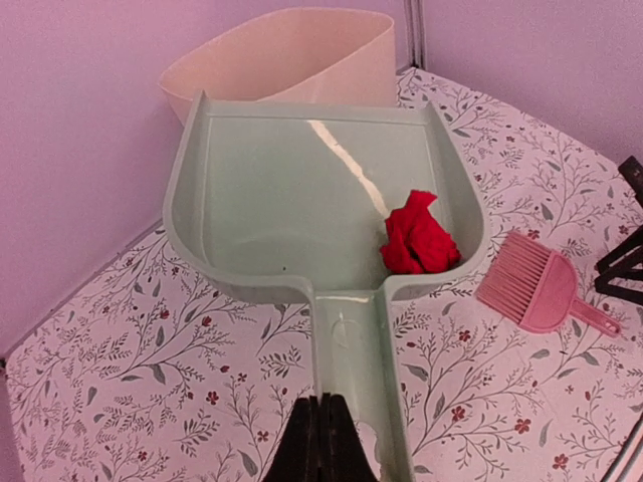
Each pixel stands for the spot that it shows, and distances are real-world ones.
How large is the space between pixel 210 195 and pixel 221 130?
41mm

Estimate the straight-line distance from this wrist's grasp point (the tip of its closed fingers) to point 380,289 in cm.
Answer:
4.5

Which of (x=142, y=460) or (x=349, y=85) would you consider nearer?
(x=349, y=85)

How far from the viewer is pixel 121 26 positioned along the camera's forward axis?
14.38 inches

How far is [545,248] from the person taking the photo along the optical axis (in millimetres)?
379

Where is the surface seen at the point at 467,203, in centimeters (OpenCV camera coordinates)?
(7.0, -1.6, 15.0)

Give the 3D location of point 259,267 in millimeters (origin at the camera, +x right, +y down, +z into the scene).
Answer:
(-26, 14, 150)

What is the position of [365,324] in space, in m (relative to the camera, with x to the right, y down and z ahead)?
(0.016, 0.030, 0.113)

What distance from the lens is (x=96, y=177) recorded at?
18.43 inches

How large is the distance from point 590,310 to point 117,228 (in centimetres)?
72.7

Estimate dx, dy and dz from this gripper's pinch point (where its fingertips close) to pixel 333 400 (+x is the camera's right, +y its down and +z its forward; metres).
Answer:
(0.004, -0.007, -0.007)

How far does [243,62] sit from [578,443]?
575 millimetres

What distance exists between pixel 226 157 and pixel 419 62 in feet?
2.503

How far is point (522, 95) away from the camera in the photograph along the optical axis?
23.10 inches

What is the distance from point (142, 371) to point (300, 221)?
385 millimetres

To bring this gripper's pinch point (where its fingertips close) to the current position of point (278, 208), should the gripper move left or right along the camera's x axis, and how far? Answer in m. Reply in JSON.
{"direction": "left", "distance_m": 0.019}

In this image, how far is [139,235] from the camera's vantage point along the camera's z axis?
0.565m

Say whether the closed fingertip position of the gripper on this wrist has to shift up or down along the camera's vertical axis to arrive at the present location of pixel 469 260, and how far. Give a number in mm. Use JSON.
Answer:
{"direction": "up", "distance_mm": 43}

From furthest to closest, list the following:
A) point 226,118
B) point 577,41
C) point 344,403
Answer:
point 577,41 → point 226,118 → point 344,403

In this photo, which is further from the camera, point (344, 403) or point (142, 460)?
point (142, 460)

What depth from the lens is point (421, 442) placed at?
0.959 feet

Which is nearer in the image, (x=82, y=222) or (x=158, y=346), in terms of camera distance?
(x=158, y=346)

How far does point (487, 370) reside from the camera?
320 millimetres

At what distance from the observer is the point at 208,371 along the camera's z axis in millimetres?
387

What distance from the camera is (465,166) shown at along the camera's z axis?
15.6 cm

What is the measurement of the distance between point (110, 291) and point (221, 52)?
415 mm

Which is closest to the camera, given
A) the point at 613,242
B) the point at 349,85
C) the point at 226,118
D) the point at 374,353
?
the point at 374,353
